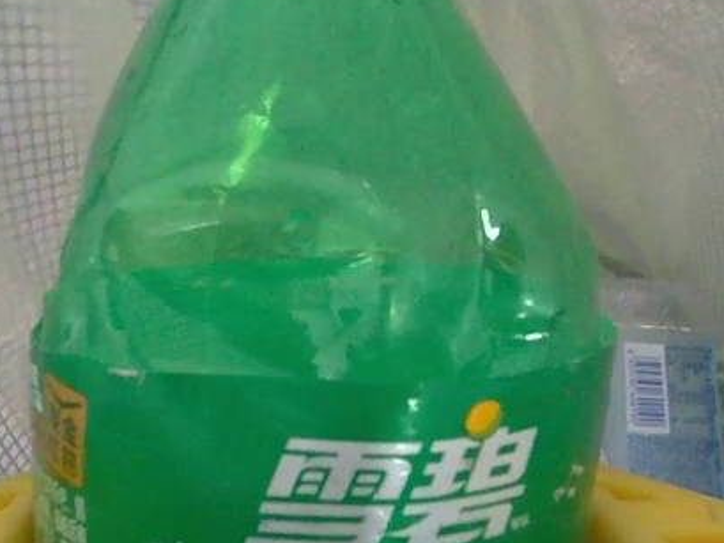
1. depth of the green bottle at (319, 324)
Estimated at 0.057 metres.
2. Estimate the camera's range to pixel (128, 375).
Roughly 0.056 metres.
3. distance from camera to pixel (7, 177)?
Close to 0.106 metres.
